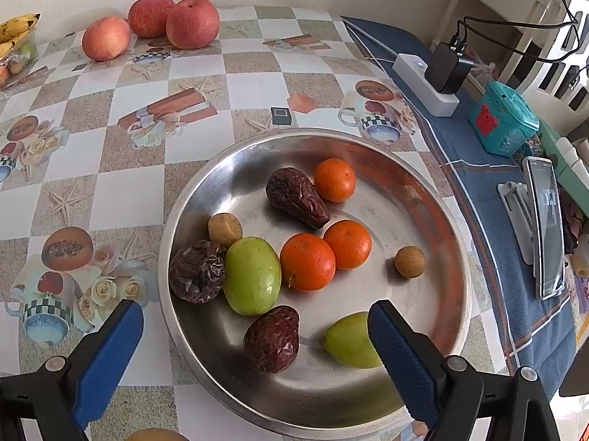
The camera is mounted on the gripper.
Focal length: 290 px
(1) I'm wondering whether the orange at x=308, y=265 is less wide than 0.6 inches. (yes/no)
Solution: no
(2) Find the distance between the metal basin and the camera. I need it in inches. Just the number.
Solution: 6.3
